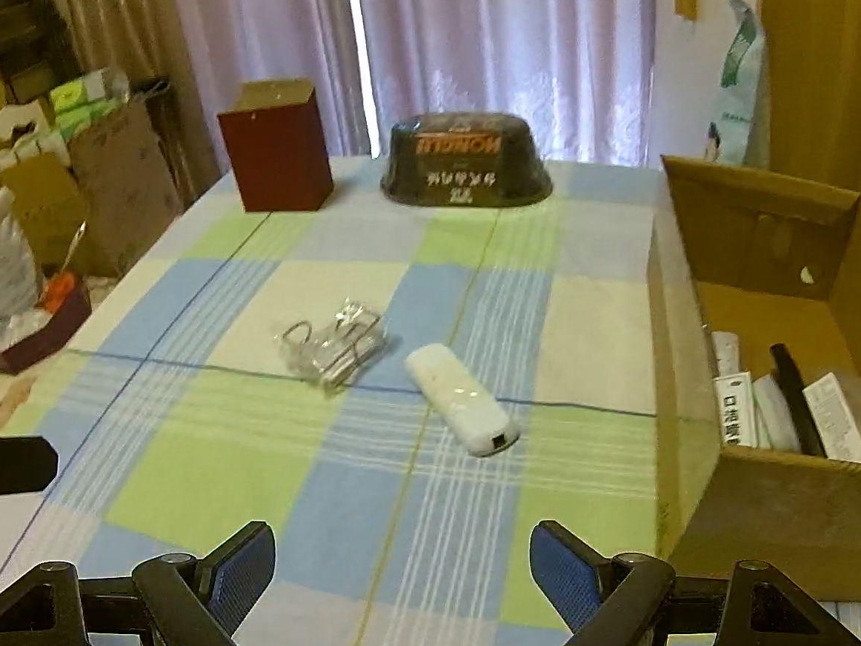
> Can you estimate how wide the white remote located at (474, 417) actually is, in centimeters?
around 3.6 cm
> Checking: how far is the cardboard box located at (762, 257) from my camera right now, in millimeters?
around 432 mm
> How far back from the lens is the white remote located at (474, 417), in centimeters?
around 38.3 cm
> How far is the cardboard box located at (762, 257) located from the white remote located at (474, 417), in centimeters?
around 33.2 cm
